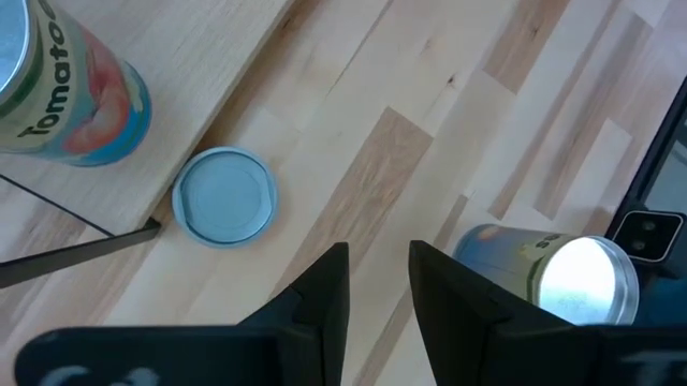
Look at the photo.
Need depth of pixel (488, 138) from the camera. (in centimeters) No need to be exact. 30 cm.
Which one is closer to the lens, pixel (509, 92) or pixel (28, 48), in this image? It looks like pixel (28, 48) is nearer.
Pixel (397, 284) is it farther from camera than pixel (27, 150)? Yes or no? Yes.
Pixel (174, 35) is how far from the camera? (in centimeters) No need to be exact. Maybe 21 cm.
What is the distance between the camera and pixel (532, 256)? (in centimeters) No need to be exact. Its depth is about 20 cm.
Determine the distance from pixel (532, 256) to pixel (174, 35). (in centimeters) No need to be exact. That's roughly 25 cm.
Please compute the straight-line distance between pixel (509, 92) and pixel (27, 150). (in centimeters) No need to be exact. Roughly 32 cm in a straight line.
